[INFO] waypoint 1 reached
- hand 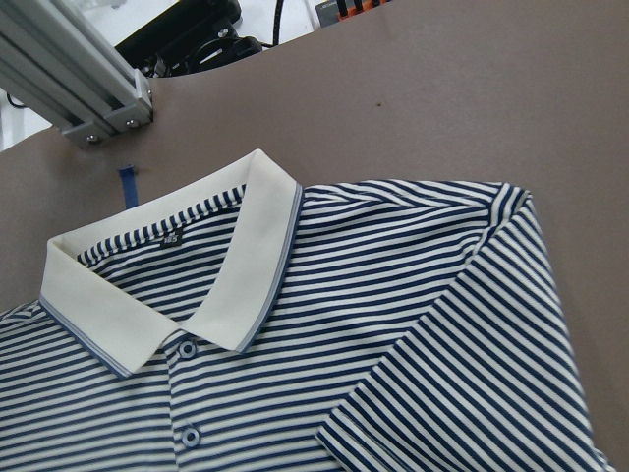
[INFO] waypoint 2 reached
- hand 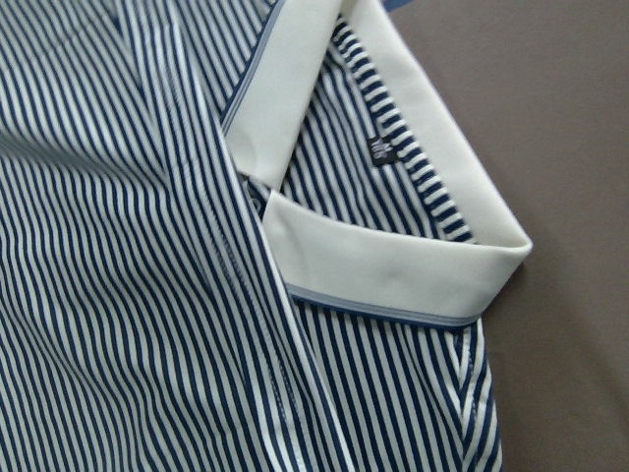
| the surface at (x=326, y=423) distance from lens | 217 mm |
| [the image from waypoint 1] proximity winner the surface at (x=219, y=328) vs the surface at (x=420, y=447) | the surface at (x=420, y=447) |
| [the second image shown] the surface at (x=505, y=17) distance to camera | 222 mm |
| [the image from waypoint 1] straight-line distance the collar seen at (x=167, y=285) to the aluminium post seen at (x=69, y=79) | 144 mm |
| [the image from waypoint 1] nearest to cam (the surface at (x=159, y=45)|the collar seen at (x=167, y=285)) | the collar seen at (x=167, y=285) |
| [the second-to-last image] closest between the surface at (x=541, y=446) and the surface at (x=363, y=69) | the surface at (x=541, y=446) |
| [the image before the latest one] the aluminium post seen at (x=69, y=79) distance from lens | 286 mm |
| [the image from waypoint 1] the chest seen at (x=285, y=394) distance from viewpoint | 257 mm |
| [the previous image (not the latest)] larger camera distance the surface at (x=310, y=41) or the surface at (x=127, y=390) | the surface at (x=310, y=41) |
